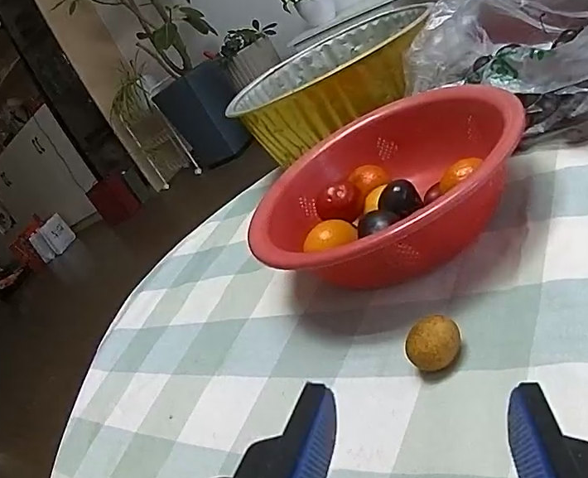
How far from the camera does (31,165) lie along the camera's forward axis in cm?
381.2

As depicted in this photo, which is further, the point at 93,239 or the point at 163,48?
the point at 93,239

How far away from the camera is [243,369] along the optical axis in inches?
12.96

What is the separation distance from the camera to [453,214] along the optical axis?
25.7 cm

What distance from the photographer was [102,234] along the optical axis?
342.9 centimetres

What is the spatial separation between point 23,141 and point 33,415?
2536 millimetres

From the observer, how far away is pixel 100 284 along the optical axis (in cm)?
257.8

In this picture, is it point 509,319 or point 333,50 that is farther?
point 333,50

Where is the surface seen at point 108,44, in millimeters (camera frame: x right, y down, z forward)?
(-1274, -1255, 3026)

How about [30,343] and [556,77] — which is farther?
[30,343]

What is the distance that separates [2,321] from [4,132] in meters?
1.569

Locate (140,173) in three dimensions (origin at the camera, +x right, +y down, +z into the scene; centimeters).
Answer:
(-104.9, -43.7, 330.4)

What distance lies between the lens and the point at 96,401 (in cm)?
41.8

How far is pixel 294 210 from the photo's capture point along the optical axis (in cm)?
38.3

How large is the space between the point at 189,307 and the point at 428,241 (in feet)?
0.846

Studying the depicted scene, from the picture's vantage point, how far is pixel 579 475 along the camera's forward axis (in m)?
0.073

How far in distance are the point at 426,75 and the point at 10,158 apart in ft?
14.438

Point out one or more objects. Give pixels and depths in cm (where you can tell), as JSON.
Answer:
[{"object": "round yellow-brown fruit", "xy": [433, 344], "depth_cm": 22.3}, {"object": "gold foil tray", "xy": [336, 91], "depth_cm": 42.9}, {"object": "red bowl", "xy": [402, 265], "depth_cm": 27.9}, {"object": "clear plastic bag", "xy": [568, 16]}]
